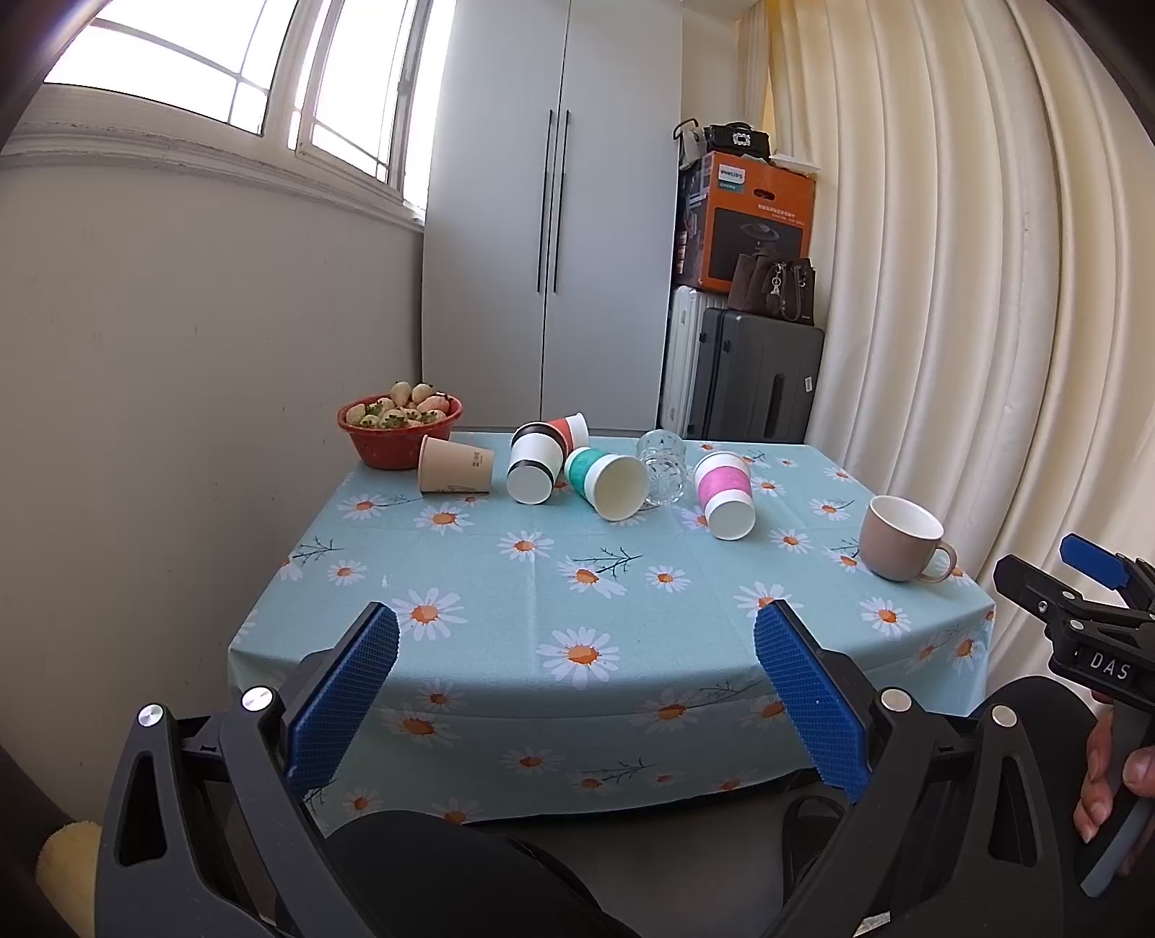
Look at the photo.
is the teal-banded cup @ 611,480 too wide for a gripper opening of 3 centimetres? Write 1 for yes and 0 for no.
1
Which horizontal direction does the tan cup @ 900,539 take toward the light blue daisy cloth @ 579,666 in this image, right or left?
left
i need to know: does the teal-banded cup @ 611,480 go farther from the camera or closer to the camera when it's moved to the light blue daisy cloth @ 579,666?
closer
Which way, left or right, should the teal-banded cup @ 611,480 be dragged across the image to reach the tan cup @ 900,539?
right
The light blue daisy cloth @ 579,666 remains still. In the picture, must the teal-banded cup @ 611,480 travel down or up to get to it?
down
